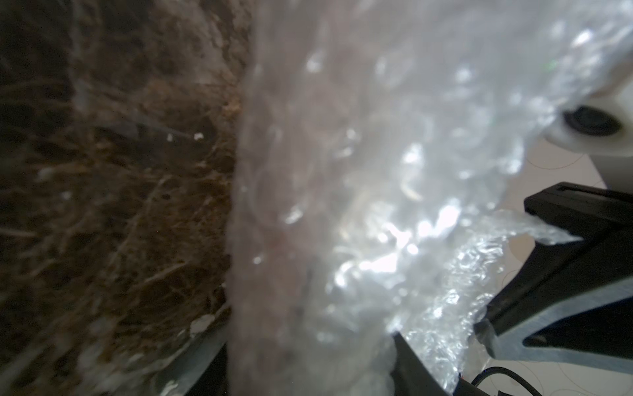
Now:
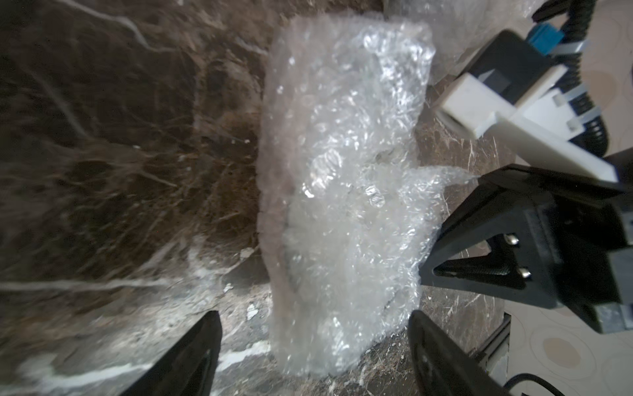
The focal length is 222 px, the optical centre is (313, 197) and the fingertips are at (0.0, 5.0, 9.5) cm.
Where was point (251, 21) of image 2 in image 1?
out of view
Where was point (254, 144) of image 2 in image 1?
[212, 141]
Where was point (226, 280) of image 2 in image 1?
[165, 379]
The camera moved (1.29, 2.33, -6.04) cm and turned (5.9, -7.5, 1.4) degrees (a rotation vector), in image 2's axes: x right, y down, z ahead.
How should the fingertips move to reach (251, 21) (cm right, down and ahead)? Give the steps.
In image 1: out of view, so can't triangulate
Depth ≈ 14.5 cm
Right of the camera ≈ -4.0 cm
Down from the camera ≈ -10.8 cm
Offset = (right, down, depth) - fingertips = (-4.0, -10.8, 14.5) - (0.0, 5.0, 9.5) = (-4.0, -15.8, 5.0) cm
If I closed now, would that point be between the fingertips? no
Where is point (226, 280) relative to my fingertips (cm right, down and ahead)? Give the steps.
In image 1: (165, 379)
Lens distortion: small
Without the rotation = (165, 379) rotated by (-5.9, 7.5, -1.4) degrees = (197, 408)
Disparity in y = 408 - 280 = 128 px
Pixels from centre = 408 - 197 = 211 px
Depth = (focal length * move down - pixels from centre * move ahead) / disparity = (222 * 2.33 - 211 * (-6.04)) / 128 = (517.26 - (-1274.44)) / 128 = 1791.7 / 128 = 14.0 cm
Right of the camera ≈ -5.5 cm
Down from the camera ≈ 4.9 cm
Offset = (right, down, depth) - fingertips = (-5.5, 4.9, 14.0) - (0.0, 5.0, 9.5) = (-5.5, -0.1, 4.5) cm
If I closed now, would that point be between the fingertips? no
